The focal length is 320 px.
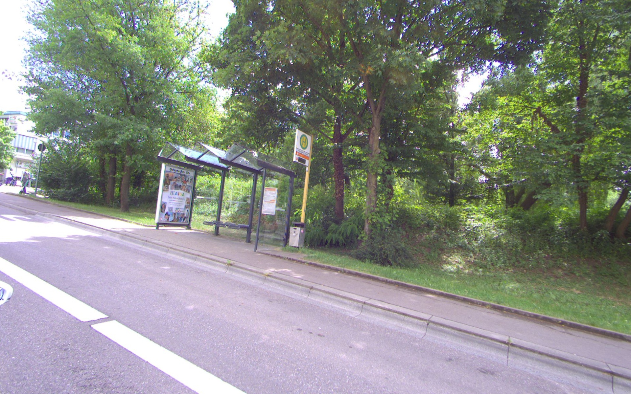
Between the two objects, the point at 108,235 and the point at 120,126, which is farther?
the point at 120,126

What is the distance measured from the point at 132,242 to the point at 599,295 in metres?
12.0

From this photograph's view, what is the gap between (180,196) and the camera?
38.9 ft

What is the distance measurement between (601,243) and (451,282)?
6.21 meters

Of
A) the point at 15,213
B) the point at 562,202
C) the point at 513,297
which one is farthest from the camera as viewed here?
the point at 15,213

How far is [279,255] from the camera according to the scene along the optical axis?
8.43 m

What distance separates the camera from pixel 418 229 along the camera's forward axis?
13.4 m

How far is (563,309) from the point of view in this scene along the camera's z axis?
6132 mm

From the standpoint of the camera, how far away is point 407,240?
12340 mm

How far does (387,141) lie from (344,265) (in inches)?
231

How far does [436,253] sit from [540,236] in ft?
13.2

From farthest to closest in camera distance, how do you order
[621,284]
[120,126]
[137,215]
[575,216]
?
[137,215] → [120,126] → [575,216] → [621,284]

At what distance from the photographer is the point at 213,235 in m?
11.6

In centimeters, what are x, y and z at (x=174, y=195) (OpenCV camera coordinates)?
(-512, -35, 1161)

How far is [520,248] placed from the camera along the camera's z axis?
11074mm

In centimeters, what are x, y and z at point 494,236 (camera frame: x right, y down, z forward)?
(655, 111, 1195)

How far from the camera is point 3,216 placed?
10.3 meters

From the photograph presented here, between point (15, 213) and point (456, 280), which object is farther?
point (15, 213)

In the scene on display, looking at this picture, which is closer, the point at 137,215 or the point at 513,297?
the point at 513,297

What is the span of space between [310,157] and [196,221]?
29.7ft

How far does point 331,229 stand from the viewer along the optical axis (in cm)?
1220

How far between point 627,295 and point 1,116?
236 ft

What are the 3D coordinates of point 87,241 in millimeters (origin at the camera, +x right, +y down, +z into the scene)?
(-5595, 826, 7895)
